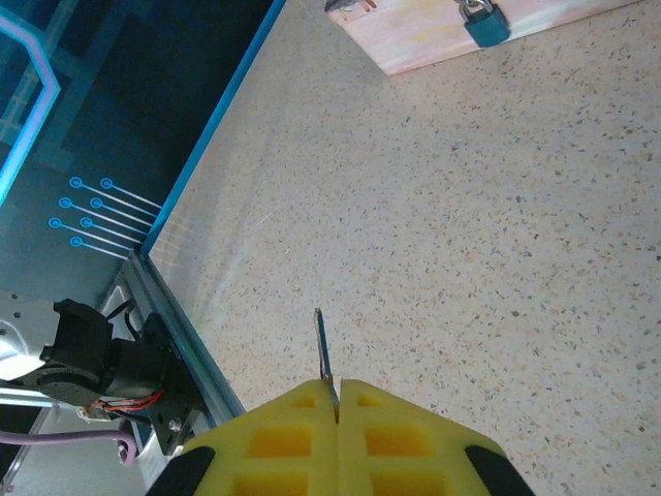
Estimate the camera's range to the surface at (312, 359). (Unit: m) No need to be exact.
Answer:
Approximately 0.33 metres.
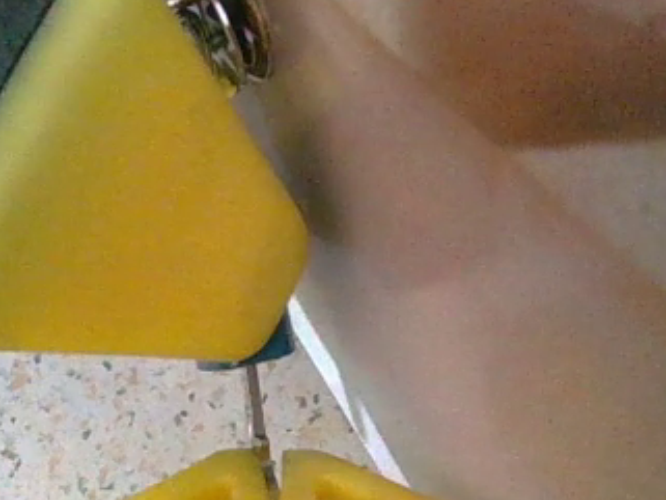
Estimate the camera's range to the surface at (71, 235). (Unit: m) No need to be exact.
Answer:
Approximately 0.06 metres.
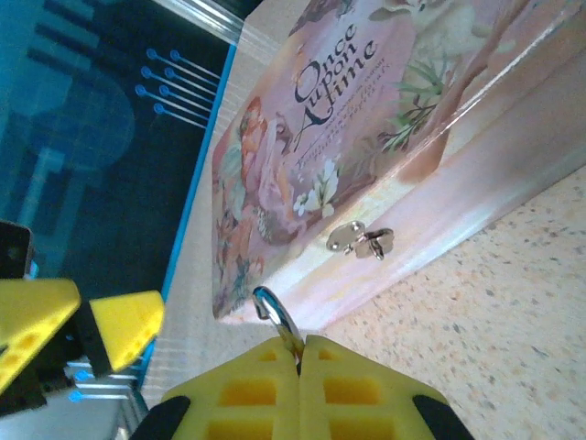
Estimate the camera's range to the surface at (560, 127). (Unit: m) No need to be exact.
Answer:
Approximately 0.14 metres.
